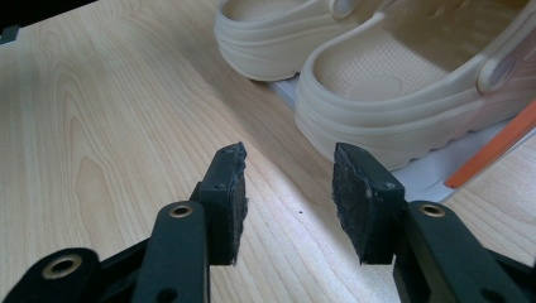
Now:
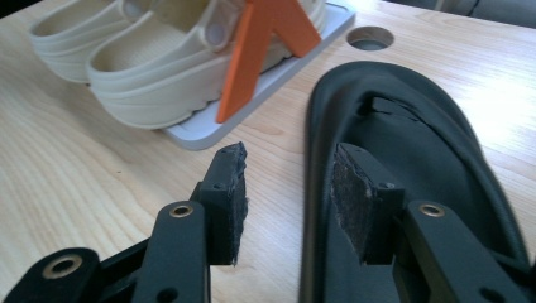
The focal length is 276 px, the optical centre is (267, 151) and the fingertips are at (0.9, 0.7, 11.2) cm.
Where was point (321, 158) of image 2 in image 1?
out of view
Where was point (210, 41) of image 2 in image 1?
[492, 79]
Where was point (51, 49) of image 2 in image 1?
[237, 37]
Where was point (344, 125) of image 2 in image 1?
out of view
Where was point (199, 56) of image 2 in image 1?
[462, 96]
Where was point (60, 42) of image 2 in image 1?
[251, 31]
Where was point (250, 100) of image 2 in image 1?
[493, 163]
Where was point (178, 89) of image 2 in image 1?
[419, 134]
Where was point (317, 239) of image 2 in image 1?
out of view
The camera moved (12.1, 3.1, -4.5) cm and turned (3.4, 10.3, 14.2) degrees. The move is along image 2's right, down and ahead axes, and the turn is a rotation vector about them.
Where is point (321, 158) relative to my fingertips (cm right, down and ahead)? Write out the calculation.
In image 1: out of view, so can't triangulate
Depth ≈ 19.7 cm
Right of the camera = (x − centre x) × depth ÷ focal length = (321 − 267) × 19.7 ÷ 276 = 3.9 cm
Down from the camera = (y − centre y) × depth ÷ focal length = (158 − 151) × 19.7 ÷ 276 = 0.5 cm
Offset = (right, down, depth) − fingertips = (3.9, 0.5, 19.7) − (0.9, 0.7, 11.2) = (3.0, -0.2, 8.5) cm
Between the fingers? no
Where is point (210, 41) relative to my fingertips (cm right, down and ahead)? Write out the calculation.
In image 1: (492, 79)
Lens distortion: small
Without the rotation = (492, 79) rotated by (-3.4, -10.3, -14.2) degrees = (398, 62)
Shift in x = 398 − 210 = 188 px
Pixels from centre = 398 − 267 = 131 px
Depth = (focal length × move right − pixels from centre × move ahead) ÷ shift = (276 × 12.1 − 131 × (-4.5)) ÷ 188 = (3339.6 − (-589.5)) ÷ 188 = 3929.1 ÷ 188 = 20.9 cm
Right of the camera = (x − centre x) × depth ÷ focal length = (210 − 267) × 20.9 ÷ 276 = -4.3 cm
Down from the camera = (y − centre y) × depth ÷ focal length = (41 − 151) × 20.9 ÷ 276 = -8.3 cm
Offset = (right, down, depth) − fingertips = (-4.3, -8.3, 20.9) − (0.9, 0.7, 11.2) = (-5.2, -9.0, 9.7) cm
Between the fingers? no
